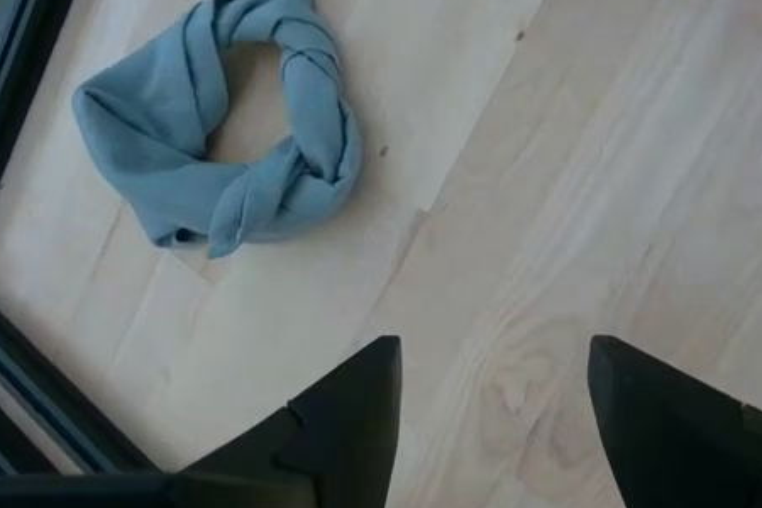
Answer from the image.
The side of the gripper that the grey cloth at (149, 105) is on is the left.
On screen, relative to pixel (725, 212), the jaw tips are lower.
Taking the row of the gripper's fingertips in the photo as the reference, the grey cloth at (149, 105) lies above it.
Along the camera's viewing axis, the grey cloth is 295 millimeters out.
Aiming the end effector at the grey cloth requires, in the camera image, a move up.
